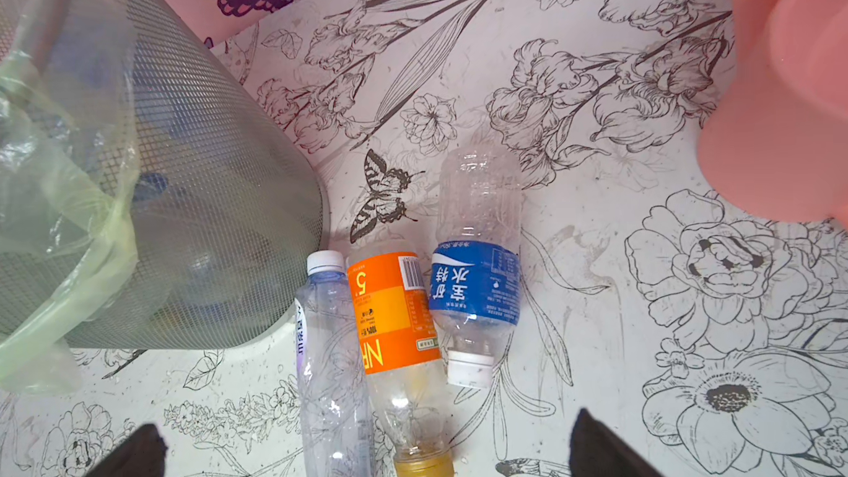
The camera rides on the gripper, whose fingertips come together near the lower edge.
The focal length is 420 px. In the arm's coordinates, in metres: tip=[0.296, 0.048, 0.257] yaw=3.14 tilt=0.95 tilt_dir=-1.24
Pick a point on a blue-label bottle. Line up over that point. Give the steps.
Blue-label bottle: at (474, 284)
Going straight down, the gripper lands at: (509, 422)
Error right in the picture ≈ -0.004 m
Error up in the picture ≈ 0.080 m
Picture right, in the arm's axes = (cos(yaw), sin(yaw)) = (cos(3.14), sin(3.14)) = (-1.000, 0.002)
Picture up, in the arm's axes = (-sin(yaw), cos(yaw)) = (-0.002, -1.000)
Move = error right × picture right + error up × picture up = -0.004 × (-1.000, 0.002) + 0.080 × (-0.002, -1.000) = (0.004, -0.080) m
Target = tip + move = (0.296, 0.048) + (0.004, -0.080) = (0.300, -0.032) m
Length of the move = √(0.004² + (-0.080)²) = 0.080 m
Already lined up (within 0.02 m)? 0.080 ≥ 0.02, so no
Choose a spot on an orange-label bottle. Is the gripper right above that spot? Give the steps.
Orange-label bottle: at (393, 310)
Going straight down, the gripper lands at: (509, 422)
Error right in the picture ≈ -0.065 m
Error up in the picture ≈ 0.069 m
Picture right, in the arm's axes = (cos(yaw), sin(yaw)) = (cos(3.14), sin(3.14)) = (-1.000, 0.002)
Picture up, in the arm's axes = (-sin(yaw), cos(yaw)) = (-0.002, -1.000)
Move = error right × picture right + error up × picture up = -0.065 × (-1.000, 0.002) + 0.069 × (-0.002, -1.000) = (0.065, -0.069) m
Target = tip + move = (0.296, 0.048) + (0.065, -0.069) = (0.361, -0.021) m
Length of the move = √(0.065² + (-0.069)²) = 0.095 m
Lined up (within 0.02 m)? 0.095 ≥ 0.02, so no
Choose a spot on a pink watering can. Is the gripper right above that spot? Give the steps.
Pink watering can: at (824, 103)
Going straight down, the gripper lands at: (509, 422)
Error right in the picture ≈ 0.171 m
Error up in the picture ≈ 0.129 m
Picture right, in the arm's axes = (cos(yaw), sin(yaw)) = (cos(3.14), sin(3.14)) = (-1.000, 0.002)
Picture up, in the arm's axes = (-sin(yaw), cos(yaw)) = (-0.002, -1.000)
Move = error right × picture right + error up × picture up = 0.171 × (-1.000, 0.002) + 0.129 × (-0.002, -1.000) = (-0.171, -0.129) m
Target = tip + move = (0.296, 0.048) + (-0.171, -0.129) = (0.125, -0.081) m
Length of the move = √((-0.171)² + (-0.129)²) = 0.214 m
Lined up (within 0.02 m)? 0.214 ≥ 0.02, so no
